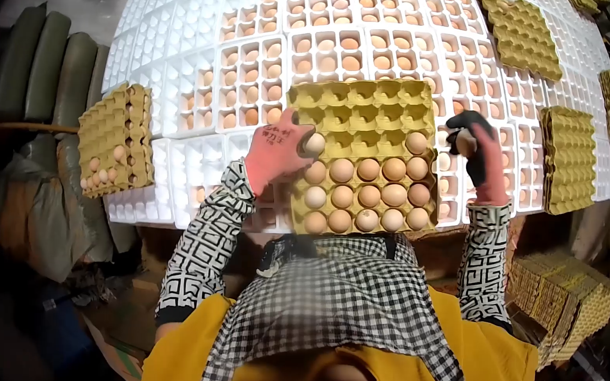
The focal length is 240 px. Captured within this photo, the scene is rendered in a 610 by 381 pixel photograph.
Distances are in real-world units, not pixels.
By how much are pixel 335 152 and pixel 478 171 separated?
0.259 m

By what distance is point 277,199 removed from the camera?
54.9 centimetres

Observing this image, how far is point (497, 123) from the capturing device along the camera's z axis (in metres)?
0.428

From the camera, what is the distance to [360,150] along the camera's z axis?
0.437m

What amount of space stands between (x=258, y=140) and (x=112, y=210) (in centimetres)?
68.3

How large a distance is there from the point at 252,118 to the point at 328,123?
0.702ft

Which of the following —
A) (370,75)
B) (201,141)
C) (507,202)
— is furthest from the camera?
(201,141)

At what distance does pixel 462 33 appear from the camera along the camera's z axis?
1.363ft

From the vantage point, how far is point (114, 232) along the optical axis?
102.2cm

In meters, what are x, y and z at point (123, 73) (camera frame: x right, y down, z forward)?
(-0.625, -0.393, 0.568)

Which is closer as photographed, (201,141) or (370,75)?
(370,75)

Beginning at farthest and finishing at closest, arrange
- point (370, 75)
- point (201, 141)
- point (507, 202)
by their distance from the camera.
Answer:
point (201, 141) → point (370, 75) → point (507, 202)

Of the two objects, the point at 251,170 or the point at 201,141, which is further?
the point at 201,141

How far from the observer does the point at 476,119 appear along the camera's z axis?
258mm

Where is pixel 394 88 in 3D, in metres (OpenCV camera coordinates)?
(0.170, -0.194, 0.403)

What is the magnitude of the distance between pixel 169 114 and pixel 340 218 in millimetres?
526

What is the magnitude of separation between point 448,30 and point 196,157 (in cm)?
72.8

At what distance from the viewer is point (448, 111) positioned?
457mm

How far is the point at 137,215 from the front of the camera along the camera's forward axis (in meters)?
0.608

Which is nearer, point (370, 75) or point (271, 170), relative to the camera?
point (271, 170)

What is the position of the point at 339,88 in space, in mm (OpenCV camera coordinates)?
(67, -197, 431)

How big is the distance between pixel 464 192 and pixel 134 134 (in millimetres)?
837

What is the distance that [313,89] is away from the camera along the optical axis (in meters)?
0.426
